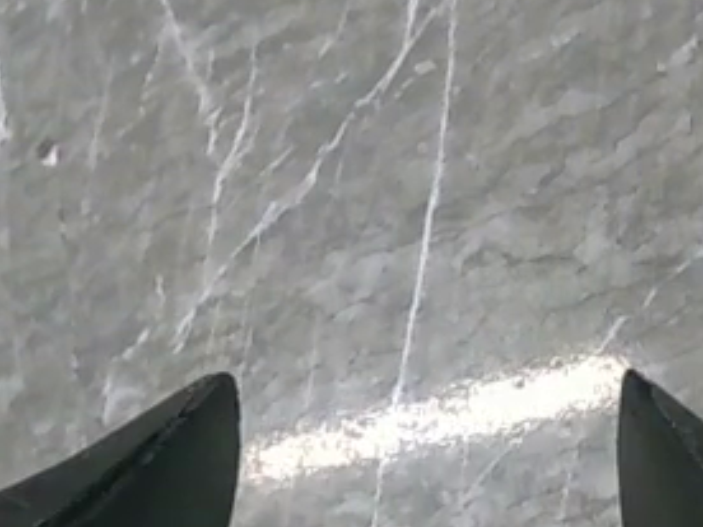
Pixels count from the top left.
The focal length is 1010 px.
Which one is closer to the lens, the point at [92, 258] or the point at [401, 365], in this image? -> point at [401, 365]
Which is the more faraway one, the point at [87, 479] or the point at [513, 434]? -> point at [513, 434]
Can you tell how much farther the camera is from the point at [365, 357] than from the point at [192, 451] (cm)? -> 27
